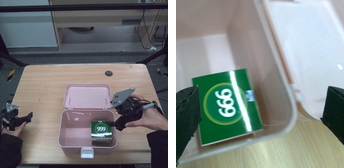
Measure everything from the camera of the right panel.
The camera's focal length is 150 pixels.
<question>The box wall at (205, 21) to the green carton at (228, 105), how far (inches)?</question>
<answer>About 7.1 in.</answer>
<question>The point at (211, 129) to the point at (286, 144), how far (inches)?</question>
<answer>About 5.7 in.</answer>
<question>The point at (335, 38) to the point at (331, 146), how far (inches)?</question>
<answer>About 10.2 in.</answer>
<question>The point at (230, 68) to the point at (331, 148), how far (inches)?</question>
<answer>About 9.5 in.</answer>
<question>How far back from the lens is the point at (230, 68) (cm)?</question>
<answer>It's roughly 30.0 cm from the lens.</answer>
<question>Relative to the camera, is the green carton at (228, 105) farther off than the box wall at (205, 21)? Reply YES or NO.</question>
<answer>NO</answer>
